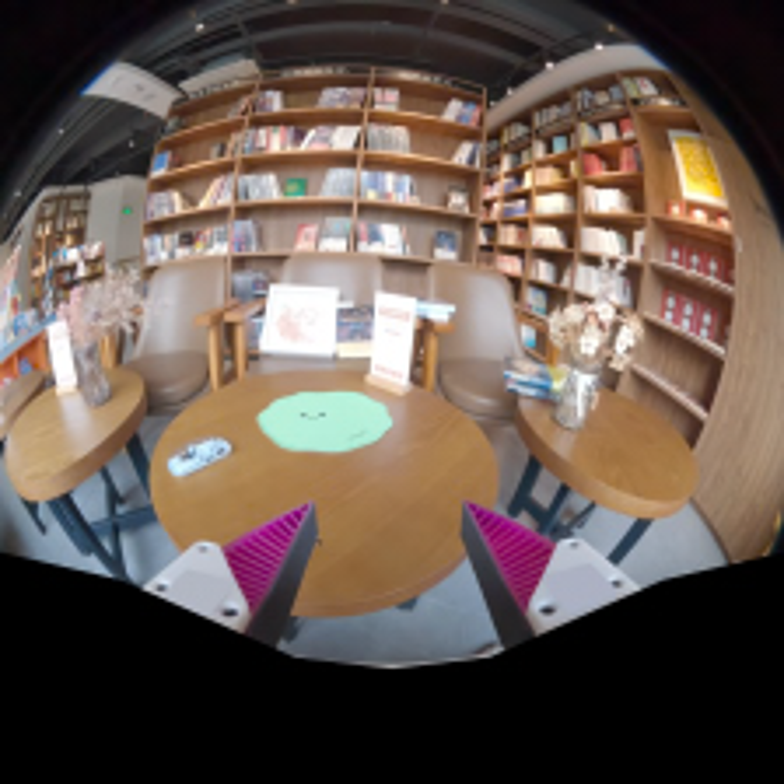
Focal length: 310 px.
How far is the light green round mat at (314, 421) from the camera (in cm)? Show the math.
True span ≈ 25.2 cm
Edge pixels: (257, 421), (390, 421)
Apparent span = 390 − 257 = 133 px
Depth = focal length × true span / apparent span = 310 × 25.2 / 133 = 58.7 cm
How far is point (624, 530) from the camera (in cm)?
90.3
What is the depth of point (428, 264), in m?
2.303
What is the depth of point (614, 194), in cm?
149.8
